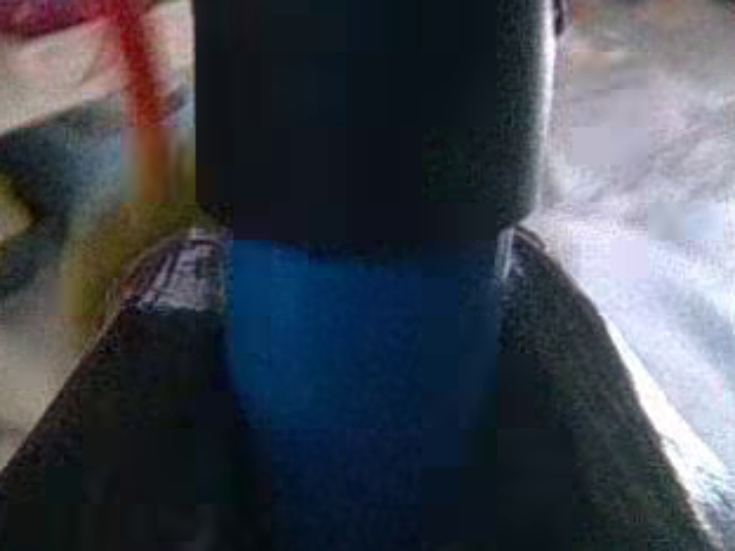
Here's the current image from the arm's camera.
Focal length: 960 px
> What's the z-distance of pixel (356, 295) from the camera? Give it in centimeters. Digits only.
6.2
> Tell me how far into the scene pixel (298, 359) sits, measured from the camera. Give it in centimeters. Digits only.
6.5
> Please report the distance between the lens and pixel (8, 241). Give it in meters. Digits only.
1.076
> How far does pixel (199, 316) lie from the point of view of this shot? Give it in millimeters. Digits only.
69
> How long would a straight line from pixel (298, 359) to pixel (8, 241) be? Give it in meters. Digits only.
1.092
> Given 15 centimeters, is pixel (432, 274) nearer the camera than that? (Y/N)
Y
